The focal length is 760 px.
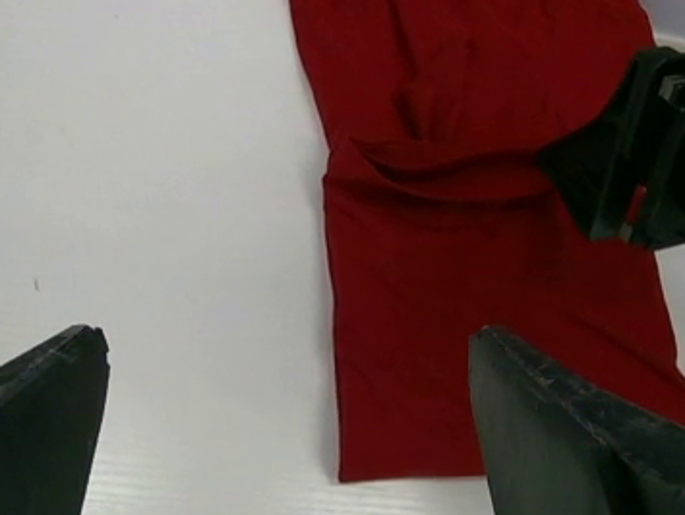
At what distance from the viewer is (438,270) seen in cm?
47.6

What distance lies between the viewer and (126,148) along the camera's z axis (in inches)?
18.19

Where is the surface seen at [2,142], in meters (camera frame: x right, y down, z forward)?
(-0.203, -0.069, 0.443)

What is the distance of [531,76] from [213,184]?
0.821ft

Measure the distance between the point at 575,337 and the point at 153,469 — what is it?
271 millimetres

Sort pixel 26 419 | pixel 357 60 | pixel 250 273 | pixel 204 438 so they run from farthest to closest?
pixel 357 60 → pixel 250 273 → pixel 204 438 → pixel 26 419

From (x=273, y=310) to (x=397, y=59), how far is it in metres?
0.206

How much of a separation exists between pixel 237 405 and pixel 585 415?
34.4 centimetres

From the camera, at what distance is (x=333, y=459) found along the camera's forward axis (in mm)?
425

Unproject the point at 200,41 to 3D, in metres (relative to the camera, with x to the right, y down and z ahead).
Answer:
(-0.096, -0.145, 0.504)

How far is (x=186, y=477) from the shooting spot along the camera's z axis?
0.401 metres

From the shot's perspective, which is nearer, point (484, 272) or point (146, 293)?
point (146, 293)

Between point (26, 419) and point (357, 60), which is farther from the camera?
point (357, 60)

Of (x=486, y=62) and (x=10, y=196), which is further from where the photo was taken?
(x=486, y=62)

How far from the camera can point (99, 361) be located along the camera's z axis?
0.145 meters

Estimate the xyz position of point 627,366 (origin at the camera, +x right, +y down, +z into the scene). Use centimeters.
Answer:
(18.3, 7.0, 49.2)

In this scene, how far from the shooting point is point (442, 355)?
1.504 ft

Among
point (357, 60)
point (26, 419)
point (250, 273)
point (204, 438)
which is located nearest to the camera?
point (26, 419)

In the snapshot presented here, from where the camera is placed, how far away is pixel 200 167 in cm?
47.0

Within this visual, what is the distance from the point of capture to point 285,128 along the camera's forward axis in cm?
49.6

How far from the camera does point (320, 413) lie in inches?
17.04

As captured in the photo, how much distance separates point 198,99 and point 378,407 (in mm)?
226

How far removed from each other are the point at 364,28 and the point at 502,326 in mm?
229
